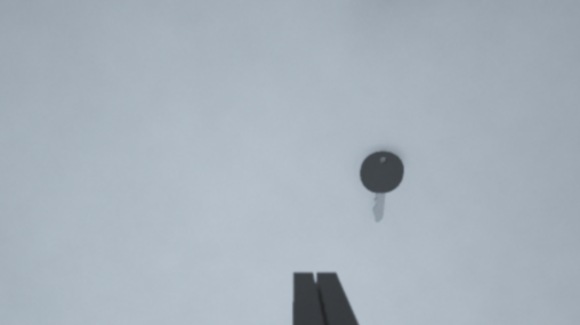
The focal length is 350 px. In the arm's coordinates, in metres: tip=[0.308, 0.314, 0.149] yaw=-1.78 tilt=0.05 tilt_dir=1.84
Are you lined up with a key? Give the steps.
Key: pixel (381, 177)
Going straight down, the gripper lands at: (304, 198)
Offset right in the picture: about 0.047 m
Offset up in the picture: about 0.015 m
Picture right, in the arm's axes = (cos(yaw), sin(yaw)) = (cos(-1.78), sin(-1.78)) = (-0.208, -0.978)
Picture up, in the arm's axes = (-sin(yaw), cos(yaw)) = (0.978, -0.208)
Move = offset right * picture right + offset up * picture up = 0.047 * (-0.208, -0.978) + 0.015 * (0.978, -0.208) = (0.005, -0.049) m
New position = tip + move = (0.308, 0.314) + (0.005, -0.049) = (0.313, 0.265) m
Distance to move = sqrt(0.005^2 + (-0.049)^2) = 0.049 m
Lined up (within 0.02 m)? 0.049 >= 0.02, so no
